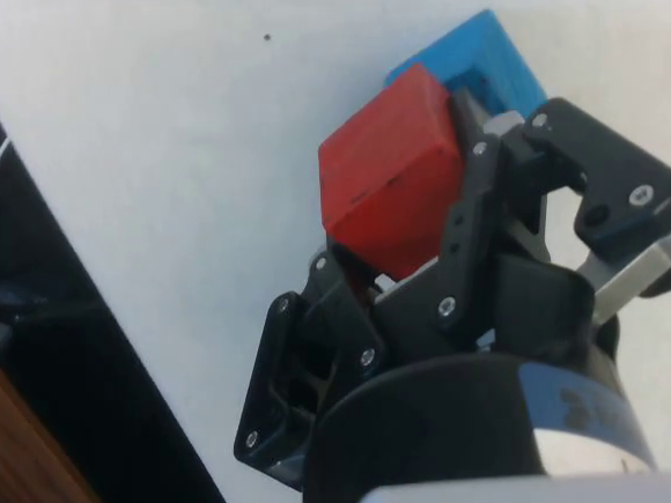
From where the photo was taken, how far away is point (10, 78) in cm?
36.6

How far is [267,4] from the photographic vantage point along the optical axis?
0.306 metres

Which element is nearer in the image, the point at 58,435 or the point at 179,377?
the point at 179,377

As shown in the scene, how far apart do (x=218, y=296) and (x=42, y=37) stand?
0.175 m

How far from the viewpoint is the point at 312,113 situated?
0.336 metres

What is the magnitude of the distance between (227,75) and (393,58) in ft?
0.264

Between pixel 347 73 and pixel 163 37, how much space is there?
0.088 m

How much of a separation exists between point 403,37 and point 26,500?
729 mm

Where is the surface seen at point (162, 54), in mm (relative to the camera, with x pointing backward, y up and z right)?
(-335, 93, -82)

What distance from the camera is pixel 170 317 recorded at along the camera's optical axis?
462 mm

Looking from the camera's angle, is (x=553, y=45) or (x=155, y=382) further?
(x=155, y=382)

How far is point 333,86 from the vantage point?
1.062 feet

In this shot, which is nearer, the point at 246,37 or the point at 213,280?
the point at 246,37

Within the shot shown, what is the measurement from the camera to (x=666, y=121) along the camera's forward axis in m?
0.299

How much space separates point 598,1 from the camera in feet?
0.901

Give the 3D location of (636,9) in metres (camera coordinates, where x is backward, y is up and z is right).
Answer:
(-0.274, 0.092, 0.115)

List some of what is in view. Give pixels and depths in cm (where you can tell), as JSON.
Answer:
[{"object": "red cube", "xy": [392, 178]}, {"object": "blue cube", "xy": [483, 61], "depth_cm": 25.6}]

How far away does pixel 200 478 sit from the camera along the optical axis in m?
0.693
